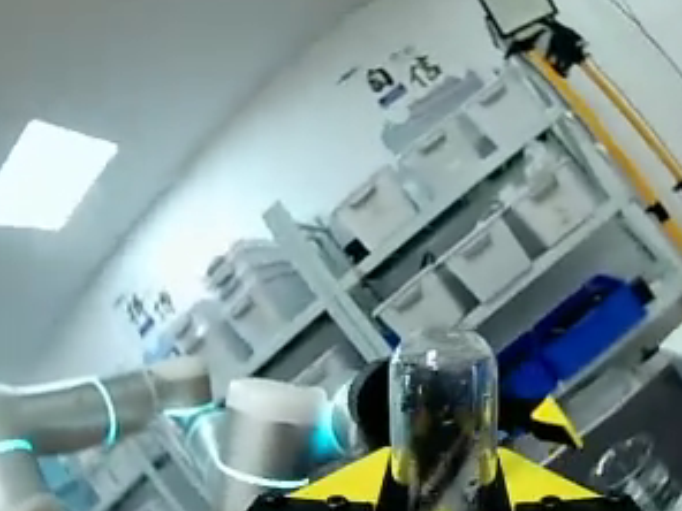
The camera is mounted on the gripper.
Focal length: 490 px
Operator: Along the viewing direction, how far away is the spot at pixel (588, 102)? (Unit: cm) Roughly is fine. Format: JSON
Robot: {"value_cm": 207}
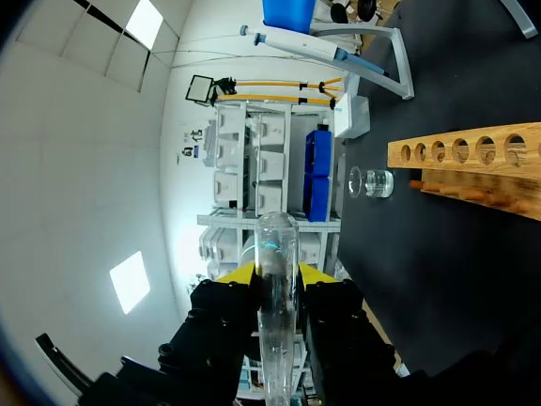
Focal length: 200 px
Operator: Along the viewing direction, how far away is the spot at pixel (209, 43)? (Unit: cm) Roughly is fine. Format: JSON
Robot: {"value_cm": 204}
